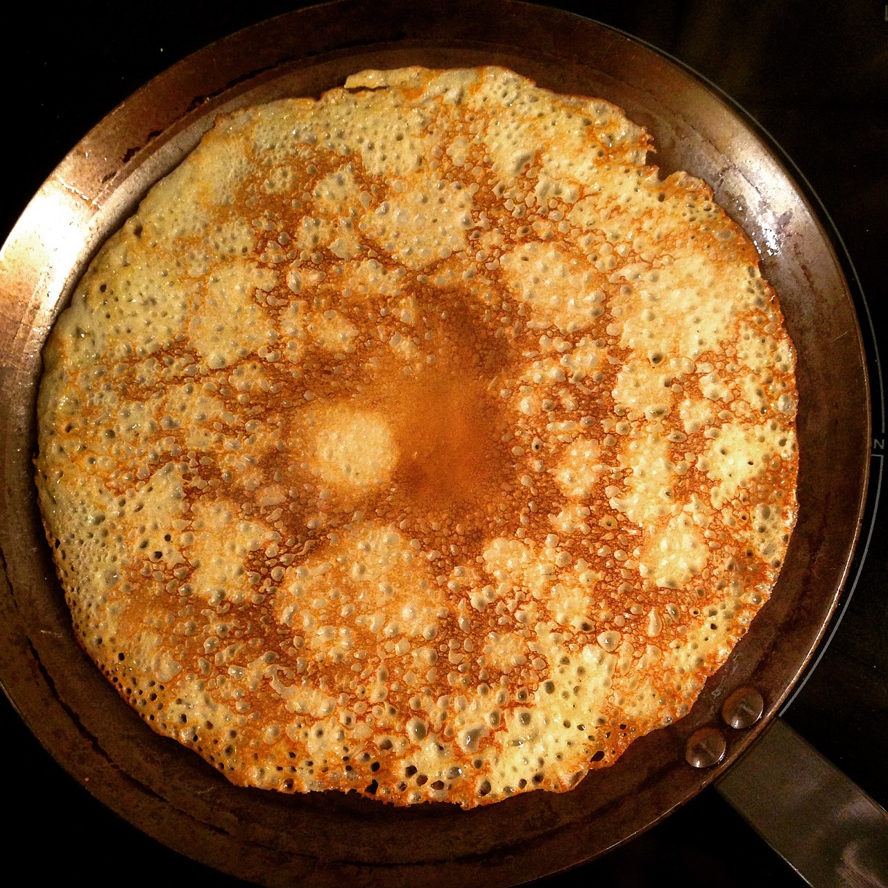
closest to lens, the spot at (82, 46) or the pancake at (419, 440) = The pancake at (419, 440).
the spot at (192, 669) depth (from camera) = 23.6 centimeters.
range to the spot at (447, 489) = 23.6 centimeters.
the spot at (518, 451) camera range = 23.6 centimeters.
